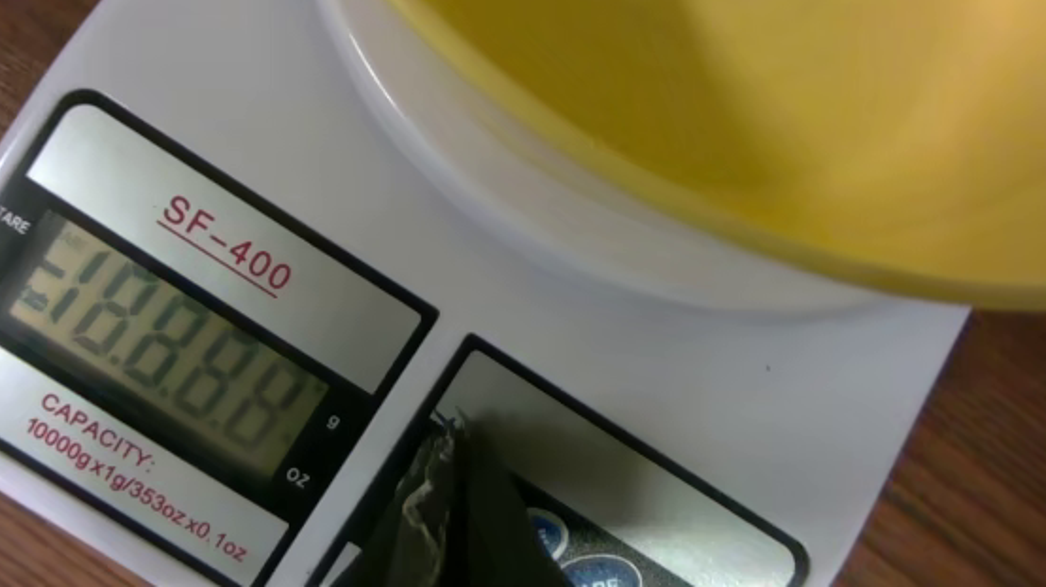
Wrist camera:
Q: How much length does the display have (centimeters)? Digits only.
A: 5.1
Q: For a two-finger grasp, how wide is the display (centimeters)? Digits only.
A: 1.7
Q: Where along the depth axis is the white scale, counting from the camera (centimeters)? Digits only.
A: 9.7
